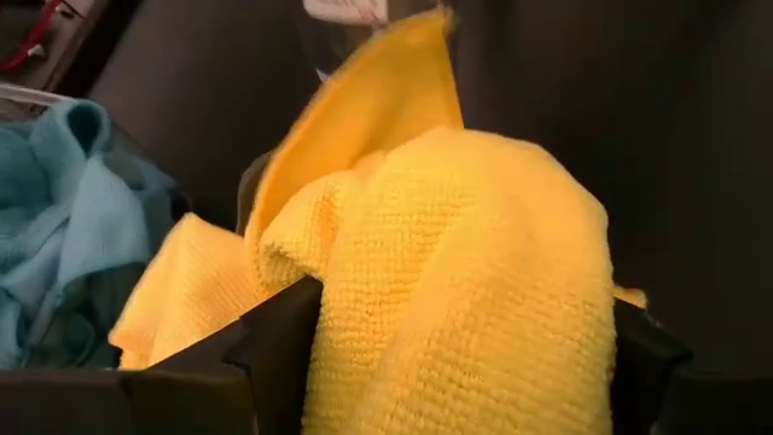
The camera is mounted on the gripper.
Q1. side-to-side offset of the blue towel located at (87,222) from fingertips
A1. Estimate: 7.0 inches to the left.

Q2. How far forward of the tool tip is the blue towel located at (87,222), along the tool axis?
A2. The blue towel located at (87,222) is 4.1 inches ahead.

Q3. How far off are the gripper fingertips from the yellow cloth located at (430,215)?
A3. It measures 1.2 inches.

